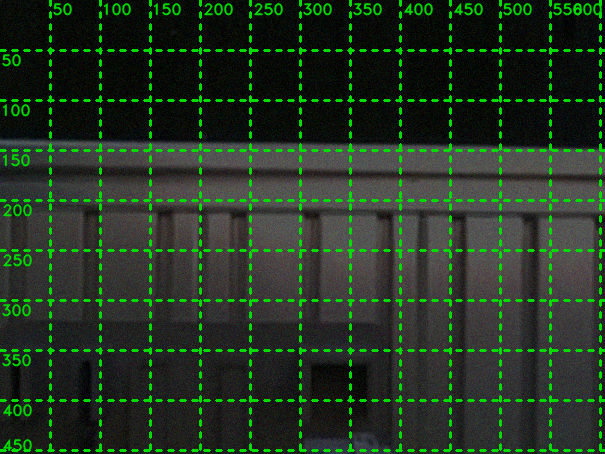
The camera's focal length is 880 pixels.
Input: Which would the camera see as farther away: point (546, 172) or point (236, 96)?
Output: Point (236, 96)
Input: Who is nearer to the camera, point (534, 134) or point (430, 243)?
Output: Point (430, 243)
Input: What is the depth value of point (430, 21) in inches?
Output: 51.9 inches
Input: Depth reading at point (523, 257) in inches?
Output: 18.9 inches
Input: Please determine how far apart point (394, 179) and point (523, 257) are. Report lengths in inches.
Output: 3.3 inches
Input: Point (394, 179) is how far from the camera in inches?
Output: 19.0 inches
